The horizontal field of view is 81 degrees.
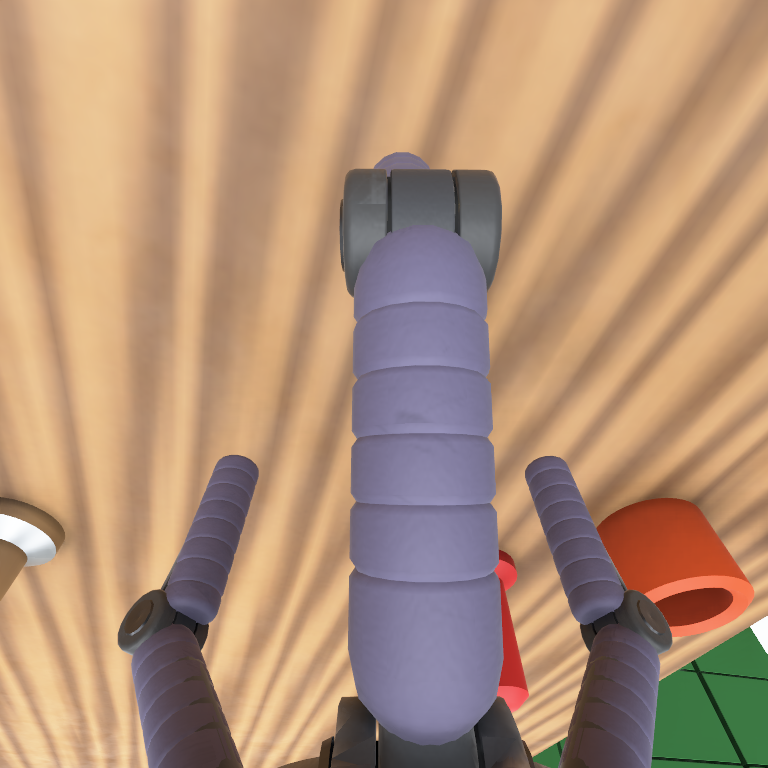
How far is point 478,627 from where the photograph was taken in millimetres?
36

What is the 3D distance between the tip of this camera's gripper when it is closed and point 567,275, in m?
0.07

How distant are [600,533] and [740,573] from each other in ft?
0.18

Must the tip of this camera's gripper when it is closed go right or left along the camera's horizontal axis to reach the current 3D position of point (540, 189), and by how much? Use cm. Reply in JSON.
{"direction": "right", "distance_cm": 4.1}

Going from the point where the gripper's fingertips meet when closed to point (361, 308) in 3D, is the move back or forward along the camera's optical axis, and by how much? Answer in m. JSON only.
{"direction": "back", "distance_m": 0.086}

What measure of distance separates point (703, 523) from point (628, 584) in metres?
0.04

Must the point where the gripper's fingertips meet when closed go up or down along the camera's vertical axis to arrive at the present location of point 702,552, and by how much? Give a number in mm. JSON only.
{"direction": "down", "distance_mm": 66}

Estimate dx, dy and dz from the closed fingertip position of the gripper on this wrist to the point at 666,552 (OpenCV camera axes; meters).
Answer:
(0.116, 0.067, 0.060)

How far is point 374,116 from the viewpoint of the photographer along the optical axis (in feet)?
0.38

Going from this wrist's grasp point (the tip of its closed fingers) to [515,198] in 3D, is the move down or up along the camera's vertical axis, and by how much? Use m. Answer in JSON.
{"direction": "up", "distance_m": 0.056}

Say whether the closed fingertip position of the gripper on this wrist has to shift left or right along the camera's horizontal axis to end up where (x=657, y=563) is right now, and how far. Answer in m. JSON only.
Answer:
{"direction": "right", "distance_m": 0.112}

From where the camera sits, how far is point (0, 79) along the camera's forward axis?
10.9 cm

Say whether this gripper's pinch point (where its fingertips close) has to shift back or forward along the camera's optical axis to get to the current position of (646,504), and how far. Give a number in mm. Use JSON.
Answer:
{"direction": "forward", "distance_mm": 78}

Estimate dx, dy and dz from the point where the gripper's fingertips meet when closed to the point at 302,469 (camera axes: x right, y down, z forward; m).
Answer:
(-0.038, 0.033, 0.064)

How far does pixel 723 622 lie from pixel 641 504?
59 mm

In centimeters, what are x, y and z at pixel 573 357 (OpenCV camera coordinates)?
(6.7, -0.9, 16.0)

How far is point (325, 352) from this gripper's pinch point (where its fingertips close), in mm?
39

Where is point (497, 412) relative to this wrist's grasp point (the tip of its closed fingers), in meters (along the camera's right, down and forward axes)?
(0.041, 0.007, 0.045)

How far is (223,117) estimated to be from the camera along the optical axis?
114mm

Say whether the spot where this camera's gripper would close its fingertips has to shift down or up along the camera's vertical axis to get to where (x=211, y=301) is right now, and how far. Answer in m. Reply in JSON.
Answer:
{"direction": "up", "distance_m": 0.030}
